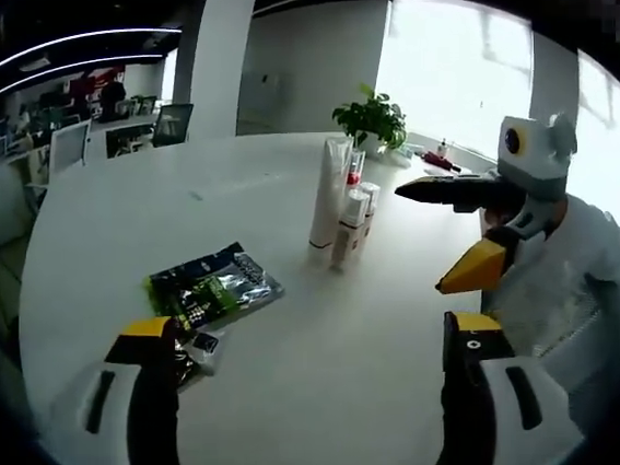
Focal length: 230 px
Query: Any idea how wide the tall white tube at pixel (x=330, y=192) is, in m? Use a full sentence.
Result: The breadth of the tall white tube at pixel (x=330, y=192) is about 0.035 metres.
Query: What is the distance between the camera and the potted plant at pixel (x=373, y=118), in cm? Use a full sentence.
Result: The range from the camera to the potted plant at pixel (x=373, y=118) is 101.0 centimetres.
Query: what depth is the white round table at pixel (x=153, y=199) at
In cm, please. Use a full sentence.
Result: Along the camera's viewing axis, the white round table at pixel (x=153, y=199) is 43.5 centimetres out.
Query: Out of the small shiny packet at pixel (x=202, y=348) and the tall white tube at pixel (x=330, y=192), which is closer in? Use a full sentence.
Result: Of the small shiny packet at pixel (x=202, y=348) and the tall white tube at pixel (x=330, y=192), the one in front from the camera's view is the small shiny packet.
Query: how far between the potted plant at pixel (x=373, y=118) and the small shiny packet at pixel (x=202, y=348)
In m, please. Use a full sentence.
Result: The distance from the potted plant at pixel (x=373, y=118) to the small shiny packet at pixel (x=202, y=348) is 1.087 metres.
